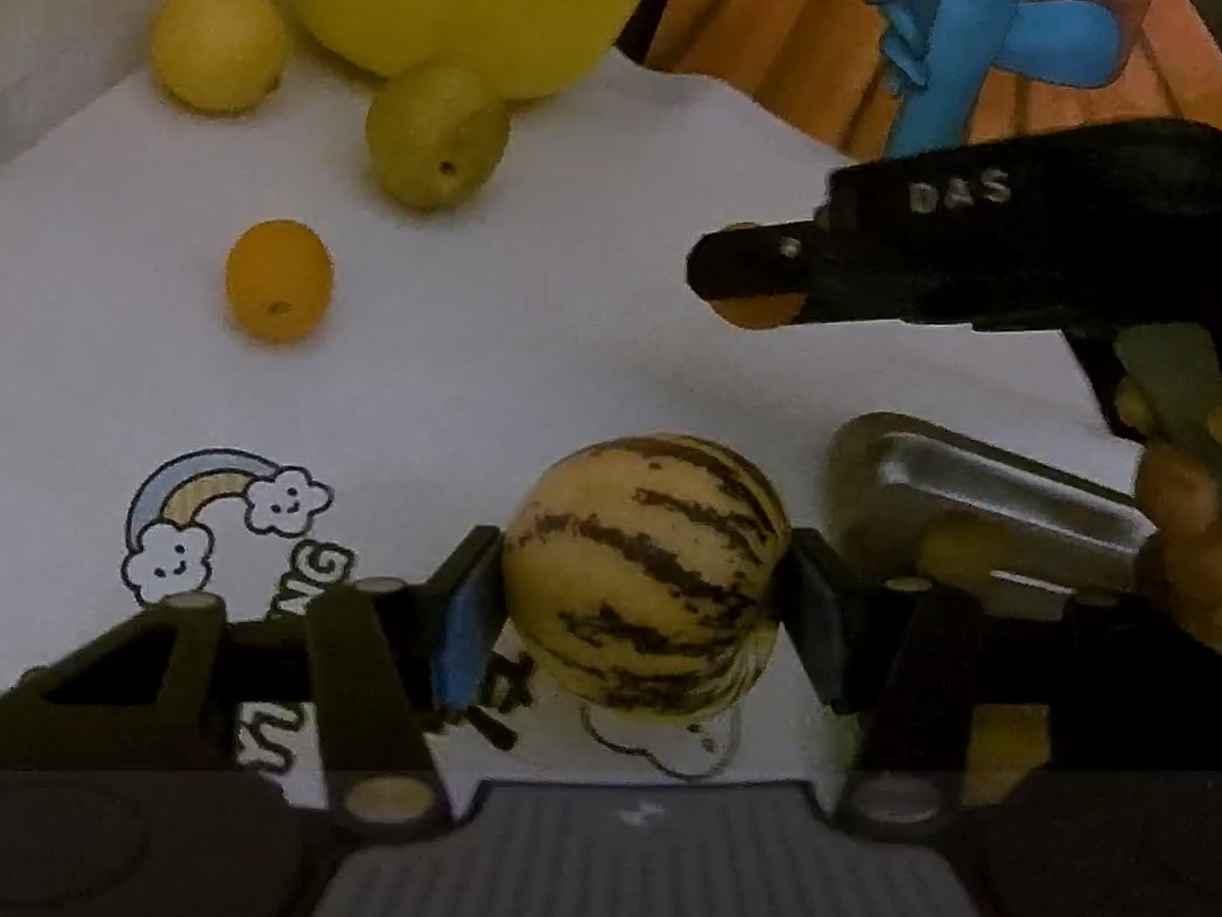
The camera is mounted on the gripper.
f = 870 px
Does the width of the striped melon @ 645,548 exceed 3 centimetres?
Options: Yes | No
Yes

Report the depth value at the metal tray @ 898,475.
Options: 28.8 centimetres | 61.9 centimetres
28.8 centimetres

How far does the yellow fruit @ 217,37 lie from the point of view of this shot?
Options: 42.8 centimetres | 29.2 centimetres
29.2 centimetres

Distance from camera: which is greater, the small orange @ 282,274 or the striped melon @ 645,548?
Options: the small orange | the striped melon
the small orange

